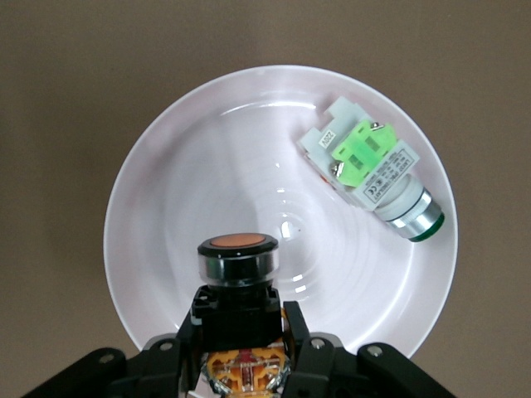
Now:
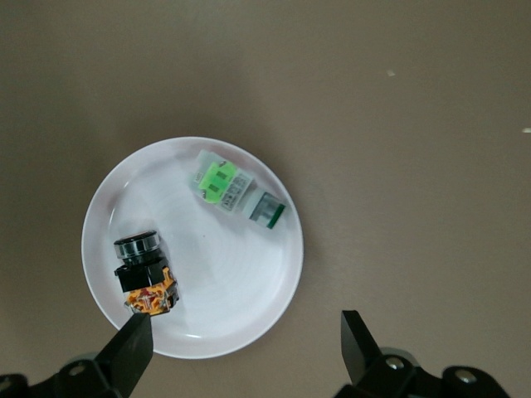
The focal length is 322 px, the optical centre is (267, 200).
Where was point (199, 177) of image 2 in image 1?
[328, 140]
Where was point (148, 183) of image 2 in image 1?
[227, 131]
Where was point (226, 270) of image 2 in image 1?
[320, 287]
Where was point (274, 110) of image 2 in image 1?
[438, 62]
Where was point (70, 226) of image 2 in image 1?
[78, 178]
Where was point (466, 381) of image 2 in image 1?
on the gripper
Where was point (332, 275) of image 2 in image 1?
[458, 313]
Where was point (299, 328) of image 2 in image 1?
hidden
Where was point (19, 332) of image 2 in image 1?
out of view
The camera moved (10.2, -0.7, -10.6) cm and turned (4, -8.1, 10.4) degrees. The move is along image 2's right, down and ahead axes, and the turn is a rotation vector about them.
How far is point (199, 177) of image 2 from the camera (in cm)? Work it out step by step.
In image 1: (328, 140)
Lens distortion: small
Without the rotation = (328, 140) rotated by (-4, 8.1, -10.4) degrees = (365, 147)
Disparity in x = 365 - 199 = 166 px
Pixels from centre = 365 - 267 = 98 px
Depth = (focal length * move right - pixels from centre * move ahead) / disparity = (322 * 10.2 - 98 * (-10.6)) / 166 = (3284.4 - (-1038.8)) / 166 = 4323.2 / 166 = 26.0 cm
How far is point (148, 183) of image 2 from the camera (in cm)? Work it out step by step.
In image 1: (227, 131)
Lens distortion: small
Without the rotation = (227, 131) rotated by (-4, 8.1, -10.4) degrees = (263, 159)
Disparity in x = 263 - 148 = 115 px
Pixels from centre = 263 - 267 = -4 px
Depth = (focal length * move right - pixels from centre * move ahead) / disparity = (322 * 10.2 - (-4) * (-10.6)) / 115 = (3284.4 - 42.4) / 115 = 3242 / 115 = 28.2 cm
